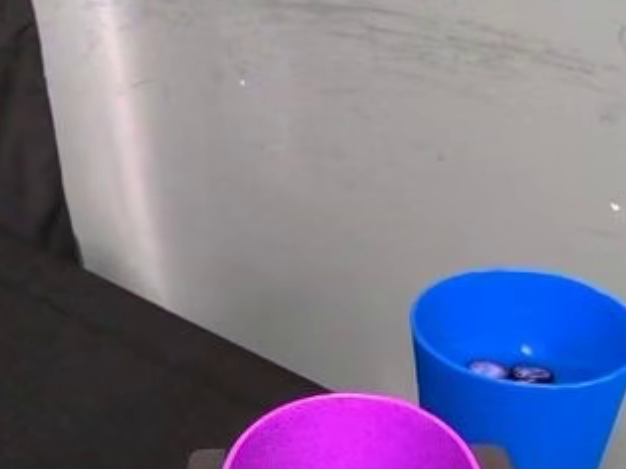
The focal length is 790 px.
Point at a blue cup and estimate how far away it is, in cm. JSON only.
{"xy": [497, 322], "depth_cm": 25.0}
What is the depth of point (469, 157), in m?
0.674
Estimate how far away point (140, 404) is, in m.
0.471
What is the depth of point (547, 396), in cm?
19.3
